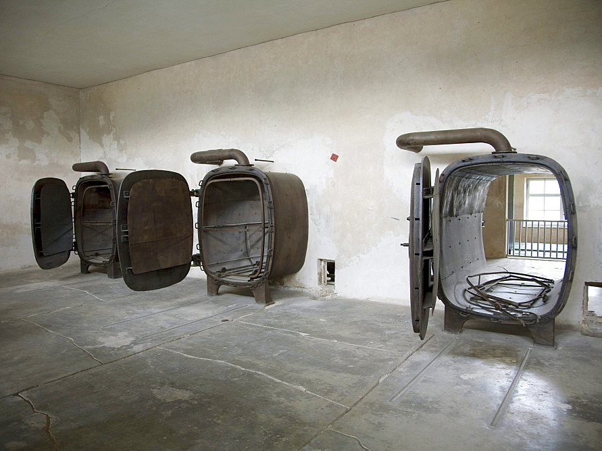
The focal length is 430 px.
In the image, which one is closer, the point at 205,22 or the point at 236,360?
the point at 236,360

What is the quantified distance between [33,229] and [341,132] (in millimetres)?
4195

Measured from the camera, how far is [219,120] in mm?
5873

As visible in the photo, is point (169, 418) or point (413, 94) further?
point (413, 94)

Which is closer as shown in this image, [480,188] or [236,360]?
[236,360]

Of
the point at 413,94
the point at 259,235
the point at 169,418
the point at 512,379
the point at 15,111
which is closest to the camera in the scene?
the point at 169,418

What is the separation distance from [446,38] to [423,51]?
9.2 inches

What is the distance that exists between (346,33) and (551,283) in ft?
10.9

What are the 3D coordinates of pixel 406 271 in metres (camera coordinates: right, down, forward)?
(1.08, 0.47, 4.48)

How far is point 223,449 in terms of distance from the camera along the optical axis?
2.00m

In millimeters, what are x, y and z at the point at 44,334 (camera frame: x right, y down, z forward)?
(-2196, 935, 3668)

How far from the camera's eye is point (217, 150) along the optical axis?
527 cm

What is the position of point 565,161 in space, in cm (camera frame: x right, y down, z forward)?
(223, -55, 372)

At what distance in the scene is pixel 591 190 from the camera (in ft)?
11.9

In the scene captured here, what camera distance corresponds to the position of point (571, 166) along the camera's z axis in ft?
12.1

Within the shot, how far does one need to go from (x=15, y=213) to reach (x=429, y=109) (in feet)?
21.3

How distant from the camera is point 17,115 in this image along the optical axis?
22.6ft

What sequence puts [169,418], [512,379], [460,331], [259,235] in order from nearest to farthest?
[169,418], [512,379], [460,331], [259,235]

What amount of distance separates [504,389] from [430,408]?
548mm

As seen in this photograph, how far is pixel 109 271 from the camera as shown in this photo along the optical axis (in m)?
6.05

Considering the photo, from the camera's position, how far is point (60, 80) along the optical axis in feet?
23.4

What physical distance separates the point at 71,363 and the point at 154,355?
22.1 inches

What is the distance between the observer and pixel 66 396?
253 cm
